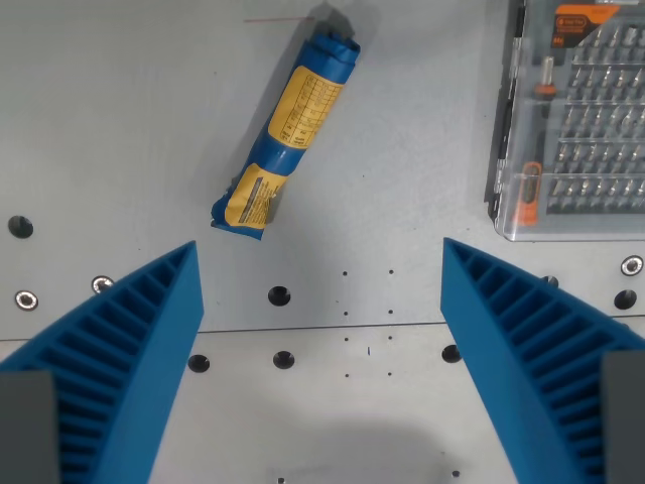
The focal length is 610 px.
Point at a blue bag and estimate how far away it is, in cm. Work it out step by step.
Position in the image: (291, 129)
Opposite edges: (232, 231), (340, 33)
Size in the image = √((340 − 232)² + (231 − 33)²) = 226 px
True size ≈ 15.0 cm
Depth = focal length × true size / size in the image = 610 × 15.0 / 226 = 40.5 cm
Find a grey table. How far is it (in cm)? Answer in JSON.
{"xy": [131, 131], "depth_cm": 42.5}
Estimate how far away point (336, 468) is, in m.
0.565
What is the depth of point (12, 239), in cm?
45.8
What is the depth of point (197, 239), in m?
0.462
